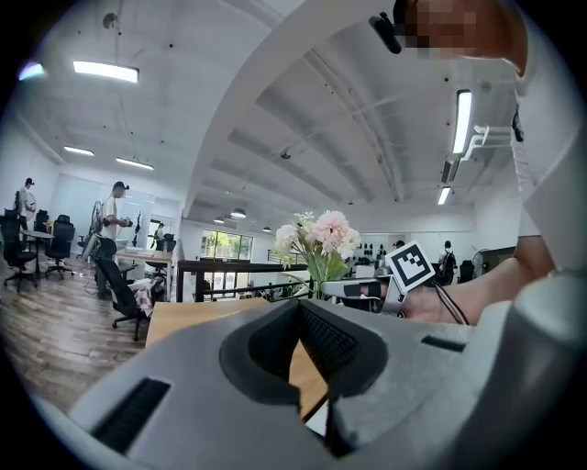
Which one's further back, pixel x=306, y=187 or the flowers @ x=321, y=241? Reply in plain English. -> Between pixel x=306, y=187 and the flowers @ x=321, y=241, the one lying at greater depth is pixel x=306, y=187.
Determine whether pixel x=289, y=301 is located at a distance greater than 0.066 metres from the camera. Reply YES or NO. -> YES
